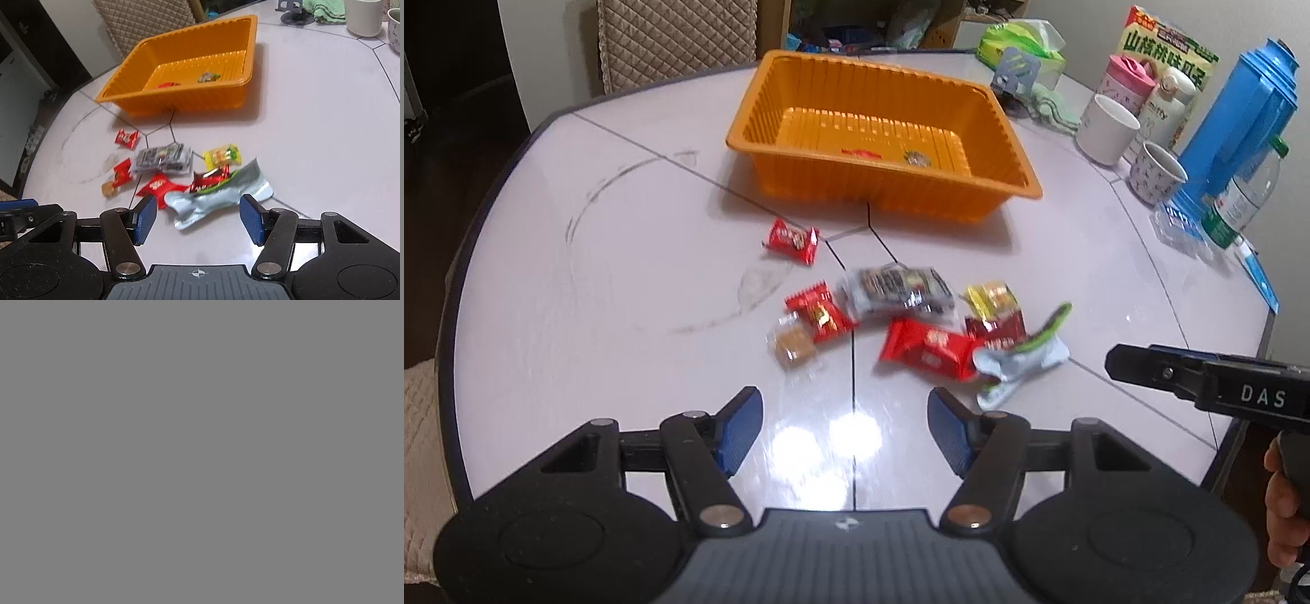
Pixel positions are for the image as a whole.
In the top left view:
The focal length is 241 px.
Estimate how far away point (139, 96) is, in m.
0.361
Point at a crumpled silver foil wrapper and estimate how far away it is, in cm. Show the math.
Pixel: (218, 198)
Opposite edges: (176, 212), (264, 177)
Apparent span = sqrt((264 - 176)**2 + (212 - 177)**2) = 95 px
Actual span ~ 10.9 cm
Depth = focal length * actual span / apparent span = 241 * 10.9 / 95 = 27.7 cm
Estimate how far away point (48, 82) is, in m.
2.756
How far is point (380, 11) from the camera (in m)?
0.305
